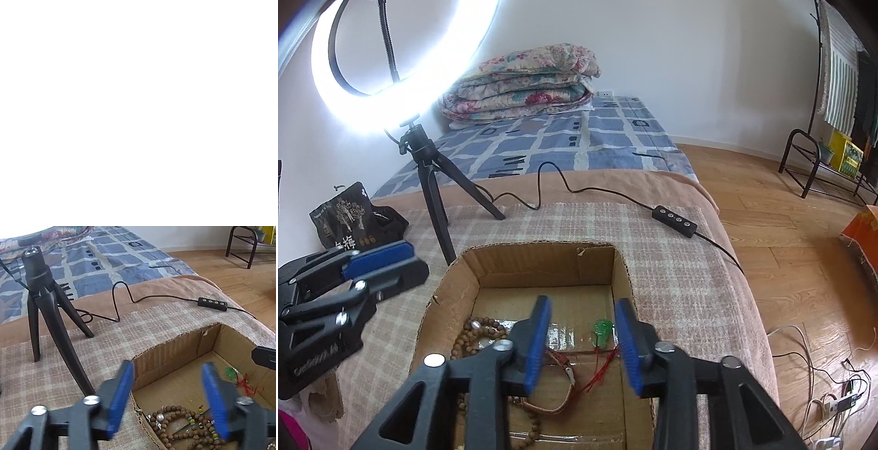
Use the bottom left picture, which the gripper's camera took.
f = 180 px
Q: Please report the distance between the lens and the surface at 251,255.
A: 1.300 metres
Q: If I'm looking through this camera, how far away is the surface at 192,258?
A: 1.510 metres
Q: which is nearer, the wooden beads at 195,440 or the surface at 58,231
A: The wooden beads at 195,440
Q: delta depth the surface at 112,244 vs the surface at 191,367?
A: 0.548 metres
Q: In terms of depth, which comes first from the camera: the surface at 157,313 or the surface at 86,395?
A: The surface at 86,395
Q: Can you estimate how far the wooden beads at 195,440 is from the surface at 112,244?
A: 0.879 metres
